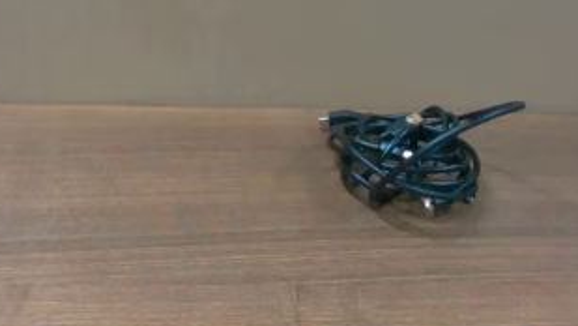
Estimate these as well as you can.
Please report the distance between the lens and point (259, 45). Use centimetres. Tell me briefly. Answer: The camera sees point (259, 45) at a depth of 60.1 cm.
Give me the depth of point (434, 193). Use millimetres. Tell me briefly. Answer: Point (434, 193) lies at roughly 456 mm from the camera.
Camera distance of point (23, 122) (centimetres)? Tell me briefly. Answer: Seen from the camera, point (23, 122) lies at a depth of 54.3 cm.
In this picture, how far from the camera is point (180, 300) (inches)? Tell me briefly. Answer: The distance between the lens and point (180, 300) is 14.1 in.
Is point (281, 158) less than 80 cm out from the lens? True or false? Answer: true
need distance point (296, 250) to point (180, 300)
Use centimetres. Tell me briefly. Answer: A straight line from point (296, 250) to point (180, 300) would be 9.3 cm long.
